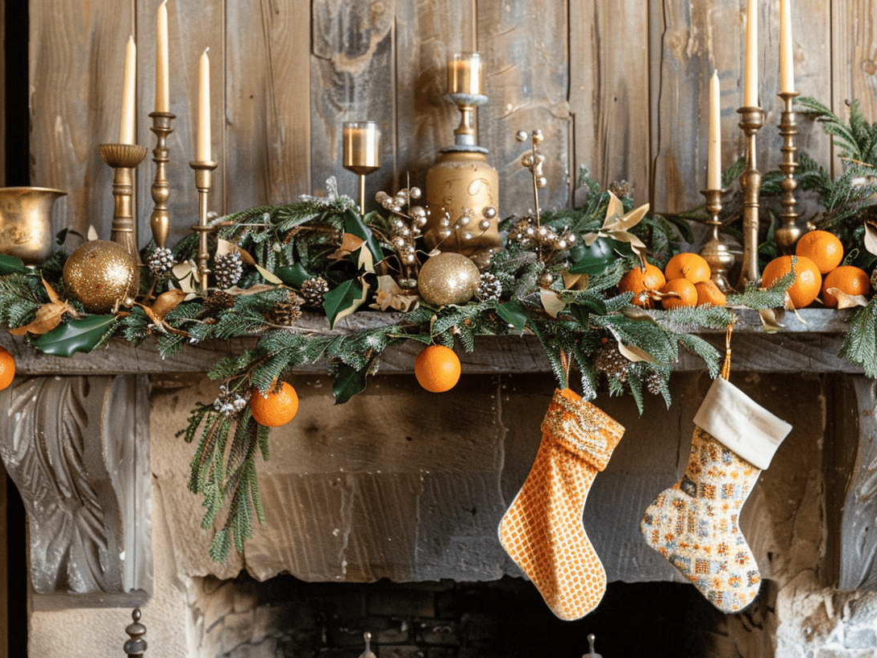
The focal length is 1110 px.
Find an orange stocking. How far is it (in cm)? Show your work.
Pixel: (563, 506)
Edges: (553, 612), (572, 391)
Size in pixels = √((572 − 553)² + (612 − 391)²) = 222 px
Real size ≈ 36.8 cm
Depth = focal length × real size / size in pixels = 1110 × 36.8 / 222 = 184.0 cm
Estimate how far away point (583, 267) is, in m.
1.796
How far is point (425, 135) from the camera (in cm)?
205.1
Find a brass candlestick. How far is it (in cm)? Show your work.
Pixel: (751, 194)
Edges: (742, 288), (751, 107)
Size in pixels = √((751 − 742)² + (288 − 107)²) = 181 px
Real size ≈ 30.7 cm
Depth = focal length × real size / size in pixels = 1110 × 30.7 / 181 = 188.3 cm
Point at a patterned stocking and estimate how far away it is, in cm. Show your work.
Pixel: (717, 497)
Edges: (701, 591), (736, 389)
Size in pixels = √((736 − 701)² + (591 − 389)²) = 205 px
Real size ≈ 33.8 cm
Depth = focal length × real size / size in pixels = 1110 × 33.8 / 205 = 183.0 cm
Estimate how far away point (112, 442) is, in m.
1.907
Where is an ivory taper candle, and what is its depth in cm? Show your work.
Pixel: (712, 134)
Edges: (712, 71), (712, 188)
Size in pixels = 188 − 71 = 117 px
Real size ≈ 20.1 cm
Depth = focal length × real size / size in pixels = 1110 × 20.1 / 117 = 190.7 cm
